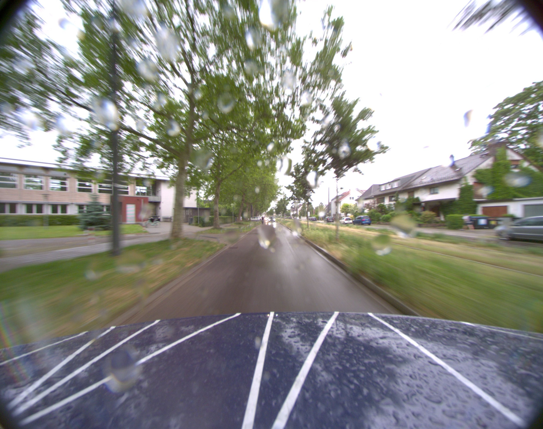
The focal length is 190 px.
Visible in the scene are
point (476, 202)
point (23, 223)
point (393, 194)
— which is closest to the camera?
point (23, 223)

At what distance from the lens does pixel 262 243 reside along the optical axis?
11843 mm

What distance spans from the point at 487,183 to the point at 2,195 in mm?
62450

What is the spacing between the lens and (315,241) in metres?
10.2

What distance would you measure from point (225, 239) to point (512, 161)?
36.9 meters

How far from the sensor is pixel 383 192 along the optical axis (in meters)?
40.7

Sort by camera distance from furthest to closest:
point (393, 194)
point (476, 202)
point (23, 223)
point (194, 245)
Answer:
1. point (393, 194)
2. point (476, 202)
3. point (23, 223)
4. point (194, 245)

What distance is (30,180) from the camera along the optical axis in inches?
1232

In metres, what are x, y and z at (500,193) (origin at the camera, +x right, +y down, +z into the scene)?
(28.58, -2.85, 23.88)

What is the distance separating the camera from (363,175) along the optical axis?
8.88 meters

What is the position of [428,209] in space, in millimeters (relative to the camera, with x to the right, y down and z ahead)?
(24565, -1046, 30132)

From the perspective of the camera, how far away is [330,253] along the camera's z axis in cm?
695

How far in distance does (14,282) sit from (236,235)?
12.4 metres

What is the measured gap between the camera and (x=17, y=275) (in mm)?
5037

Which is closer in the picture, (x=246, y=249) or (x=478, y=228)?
(x=246, y=249)

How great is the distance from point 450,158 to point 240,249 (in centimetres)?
3760

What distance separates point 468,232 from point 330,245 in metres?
18.9

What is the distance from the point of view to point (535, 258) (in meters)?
7.50

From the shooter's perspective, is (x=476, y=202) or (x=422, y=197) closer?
(x=476, y=202)

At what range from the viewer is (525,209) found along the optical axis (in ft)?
64.6

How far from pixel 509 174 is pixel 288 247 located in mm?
32688

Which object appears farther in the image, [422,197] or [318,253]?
[422,197]

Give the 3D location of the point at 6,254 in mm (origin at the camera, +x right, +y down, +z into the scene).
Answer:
(-11572, 1652, 8295)
